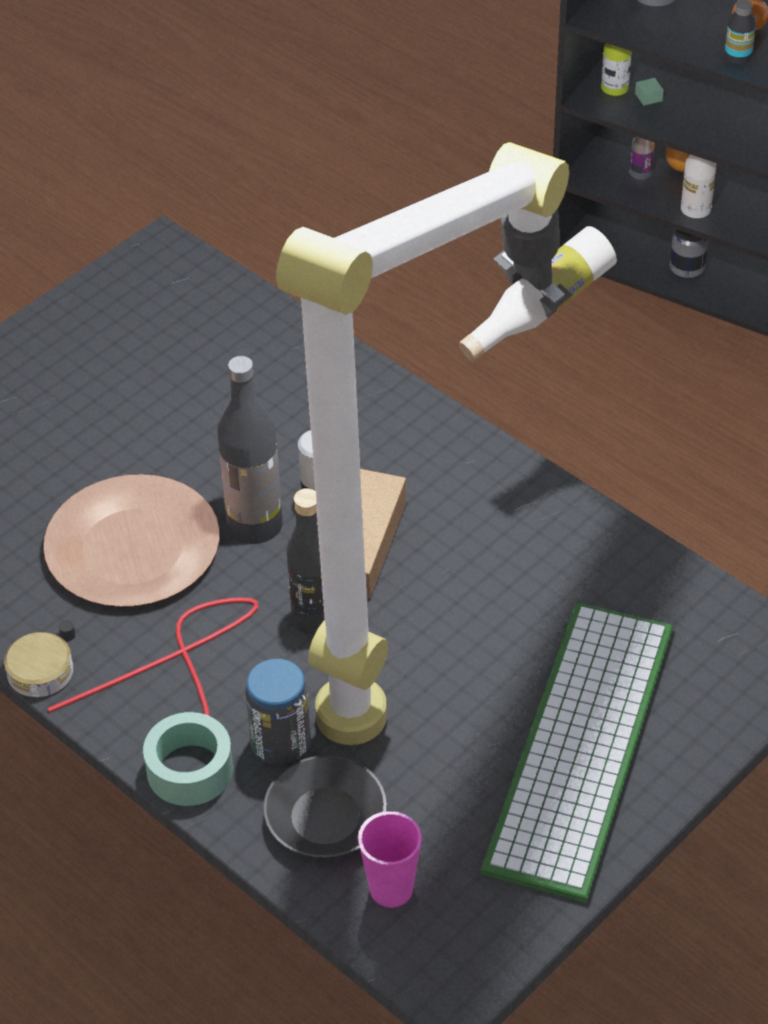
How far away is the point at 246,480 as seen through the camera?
9.531 ft

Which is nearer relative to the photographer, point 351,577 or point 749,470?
point 351,577

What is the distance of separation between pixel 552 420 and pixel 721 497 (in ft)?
1.171

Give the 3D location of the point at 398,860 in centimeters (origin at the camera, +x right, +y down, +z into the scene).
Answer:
(1.7, 41.3, 262.4)

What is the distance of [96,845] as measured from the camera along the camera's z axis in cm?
352.3

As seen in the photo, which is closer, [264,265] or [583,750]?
[583,750]

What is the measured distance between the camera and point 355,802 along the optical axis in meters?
2.707

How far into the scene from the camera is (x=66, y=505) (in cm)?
302.8

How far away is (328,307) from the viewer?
221.7 centimetres

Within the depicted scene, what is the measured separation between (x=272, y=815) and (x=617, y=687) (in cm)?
47.1

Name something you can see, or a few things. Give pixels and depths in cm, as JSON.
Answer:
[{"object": "cup", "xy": [390, 856], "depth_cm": 262.1}, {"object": "bottle", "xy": [526, 297], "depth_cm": 279.2}]

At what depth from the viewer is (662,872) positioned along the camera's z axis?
3470 millimetres

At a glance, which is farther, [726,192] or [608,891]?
[726,192]

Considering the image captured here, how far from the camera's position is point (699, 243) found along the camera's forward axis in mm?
4314

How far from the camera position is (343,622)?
8.579 feet

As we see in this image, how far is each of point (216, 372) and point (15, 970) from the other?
0.968 m

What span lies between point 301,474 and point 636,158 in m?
1.562

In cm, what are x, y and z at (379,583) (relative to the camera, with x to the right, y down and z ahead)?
(-0.6, 9.5, 294.8)
